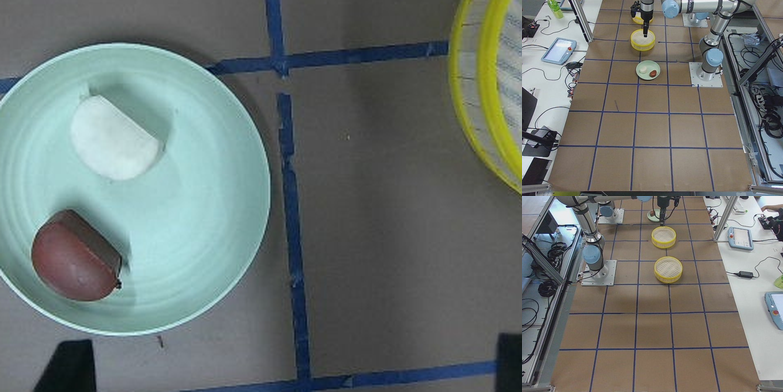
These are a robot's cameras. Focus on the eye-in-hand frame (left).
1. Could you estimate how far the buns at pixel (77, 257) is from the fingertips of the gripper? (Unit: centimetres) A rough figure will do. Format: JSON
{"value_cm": 30}
